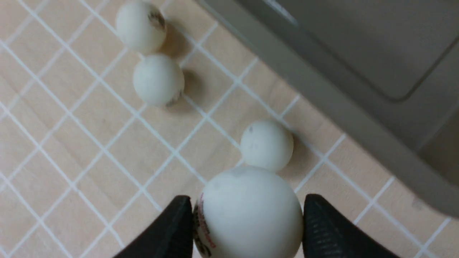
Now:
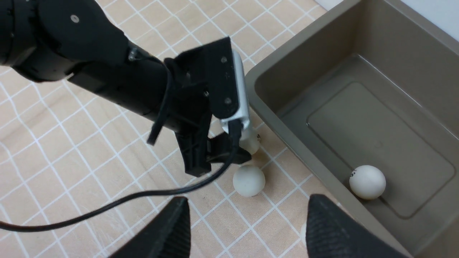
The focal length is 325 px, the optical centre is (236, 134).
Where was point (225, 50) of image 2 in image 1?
moved
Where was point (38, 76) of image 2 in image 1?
moved
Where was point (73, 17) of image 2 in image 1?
moved
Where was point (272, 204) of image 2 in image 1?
[202, 113]
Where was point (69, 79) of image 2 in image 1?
moved
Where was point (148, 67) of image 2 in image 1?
moved
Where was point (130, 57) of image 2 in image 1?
moved
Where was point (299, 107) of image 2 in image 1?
out of view
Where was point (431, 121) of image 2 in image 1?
out of view
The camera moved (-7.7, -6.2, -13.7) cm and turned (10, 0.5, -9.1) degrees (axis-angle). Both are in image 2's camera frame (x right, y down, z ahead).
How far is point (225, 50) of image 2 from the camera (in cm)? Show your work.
In image 1: it moved, so can't triangulate
Depth ≈ 28.5 cm
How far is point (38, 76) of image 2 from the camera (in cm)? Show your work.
In image 1: it moved, so can't triangulate
Depth ≈ 22.4 cm
